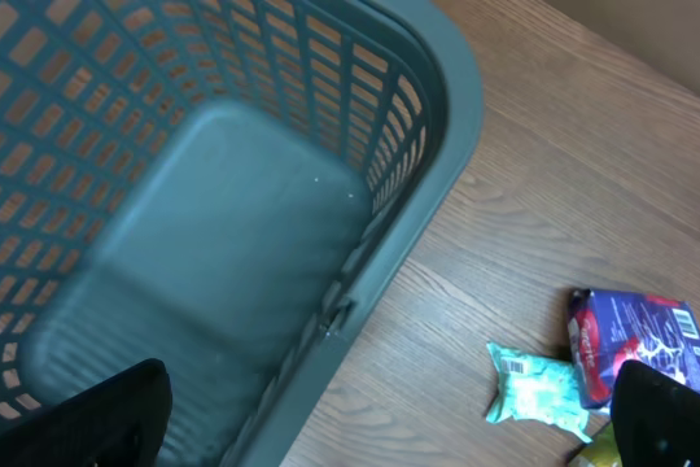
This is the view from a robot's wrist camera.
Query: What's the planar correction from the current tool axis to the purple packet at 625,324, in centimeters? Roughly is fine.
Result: Go 24 centimeters right and 19 centimeters down.
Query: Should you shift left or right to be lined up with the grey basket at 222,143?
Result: Easy: left.
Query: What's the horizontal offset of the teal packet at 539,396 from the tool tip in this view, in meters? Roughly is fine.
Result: Approximately 0.16 meters right.
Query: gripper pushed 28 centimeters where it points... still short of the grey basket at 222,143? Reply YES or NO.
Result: YES.
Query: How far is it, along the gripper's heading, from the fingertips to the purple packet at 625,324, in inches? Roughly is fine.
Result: It's 11 inches.
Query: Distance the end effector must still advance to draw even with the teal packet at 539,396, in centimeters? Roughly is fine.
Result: 25 centimeters more.
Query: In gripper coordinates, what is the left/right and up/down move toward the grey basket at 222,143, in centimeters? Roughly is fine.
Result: You'd move 18 centimeters left and 4 centimeters down.
